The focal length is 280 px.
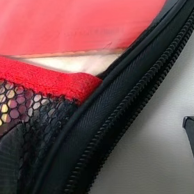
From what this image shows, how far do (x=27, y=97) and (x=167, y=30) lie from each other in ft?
0.187

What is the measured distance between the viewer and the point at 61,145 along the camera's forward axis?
0.301 feet

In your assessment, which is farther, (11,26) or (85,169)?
(11,26)

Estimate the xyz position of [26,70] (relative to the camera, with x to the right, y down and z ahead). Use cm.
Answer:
(-2.8, -1.1, 10.9)

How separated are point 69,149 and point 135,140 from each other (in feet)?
0.093

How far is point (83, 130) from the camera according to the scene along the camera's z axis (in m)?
0.094

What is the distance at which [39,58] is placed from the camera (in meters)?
0.117

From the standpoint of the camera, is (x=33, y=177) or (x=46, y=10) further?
(x=46, y=10)

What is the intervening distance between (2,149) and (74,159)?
0.084 ft

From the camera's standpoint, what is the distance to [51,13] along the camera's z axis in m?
0.126

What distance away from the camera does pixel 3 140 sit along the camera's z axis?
76 mm

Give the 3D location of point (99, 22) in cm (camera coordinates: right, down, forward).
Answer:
(0.1, -3.0, 11.3)

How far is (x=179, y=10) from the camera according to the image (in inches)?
4.00

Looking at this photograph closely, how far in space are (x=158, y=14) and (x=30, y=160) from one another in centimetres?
7.0

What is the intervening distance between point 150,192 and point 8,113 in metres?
0.061

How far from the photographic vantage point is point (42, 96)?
0.102 metres

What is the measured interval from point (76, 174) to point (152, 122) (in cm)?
3.7

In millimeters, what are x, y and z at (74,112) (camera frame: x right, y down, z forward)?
(-8, 5, 96)

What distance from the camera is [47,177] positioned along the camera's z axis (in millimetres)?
85

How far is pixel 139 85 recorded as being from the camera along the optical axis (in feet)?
0.319

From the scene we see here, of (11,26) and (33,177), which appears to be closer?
(33,177)
